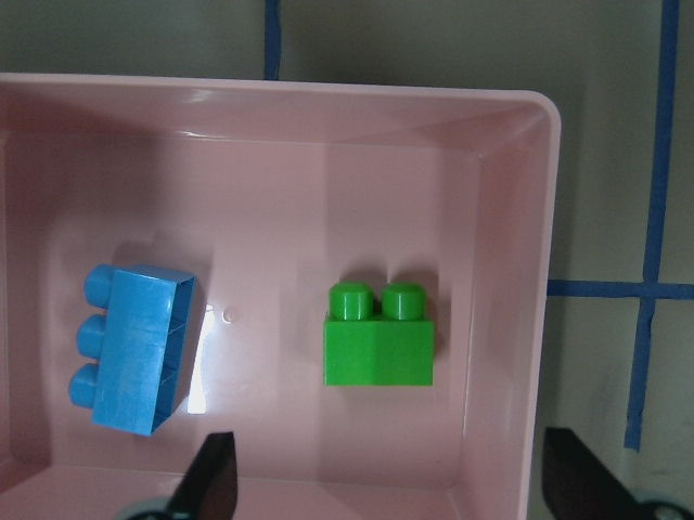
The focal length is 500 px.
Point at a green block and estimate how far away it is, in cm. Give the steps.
Pixel: (384, 349)
Endpoints: (324, 334), (433, 334)
Span in pixels = 433 - 324 = 109 px
Physical span: about 6.2 cm
Distance from the camera = focal length * physical span / span in pixels = 500 * 6.2 / 109 = 28.4 cm
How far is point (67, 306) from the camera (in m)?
0.324
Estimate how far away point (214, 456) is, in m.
0.129
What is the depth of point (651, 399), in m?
0.324
